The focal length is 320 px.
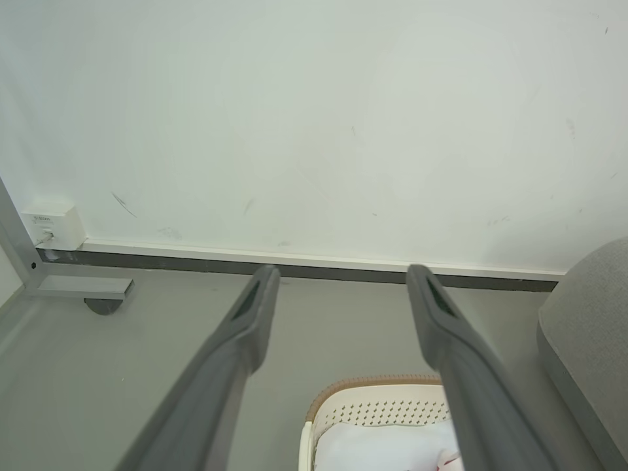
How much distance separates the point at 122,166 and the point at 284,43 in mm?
402

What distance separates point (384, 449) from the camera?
0.446 metres

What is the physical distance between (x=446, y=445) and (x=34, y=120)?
914 mm

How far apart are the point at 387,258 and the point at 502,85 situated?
0.430 meters

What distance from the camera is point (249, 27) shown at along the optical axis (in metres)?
0.530

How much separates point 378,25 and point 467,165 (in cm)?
31.7

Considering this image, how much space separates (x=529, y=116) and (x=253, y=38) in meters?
0.525

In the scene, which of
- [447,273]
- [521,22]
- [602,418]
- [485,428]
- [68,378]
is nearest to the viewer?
[485,428]

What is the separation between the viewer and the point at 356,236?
2.461 ft

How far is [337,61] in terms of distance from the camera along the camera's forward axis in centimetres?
55.3

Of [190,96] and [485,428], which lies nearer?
[485,428]

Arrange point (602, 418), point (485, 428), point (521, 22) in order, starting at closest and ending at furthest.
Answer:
point (485, 428) → point (602, 418) → point (521, 22)

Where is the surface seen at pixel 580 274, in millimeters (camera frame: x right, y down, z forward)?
(472, 68, 519)

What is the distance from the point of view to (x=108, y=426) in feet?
1.643

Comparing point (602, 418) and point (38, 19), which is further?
point (38, 19)

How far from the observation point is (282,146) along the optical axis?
637mm

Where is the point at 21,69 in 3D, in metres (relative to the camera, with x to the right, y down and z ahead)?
(-0.506, -0.288, 0.568)

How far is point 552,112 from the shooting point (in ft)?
1.912

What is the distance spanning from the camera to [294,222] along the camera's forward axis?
2.402 feet

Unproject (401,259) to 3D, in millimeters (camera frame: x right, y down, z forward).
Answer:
(221, 60, 785)

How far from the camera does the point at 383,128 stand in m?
0.612

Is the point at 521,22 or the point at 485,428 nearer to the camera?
the point at 485,428

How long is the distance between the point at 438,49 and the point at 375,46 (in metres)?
0.109
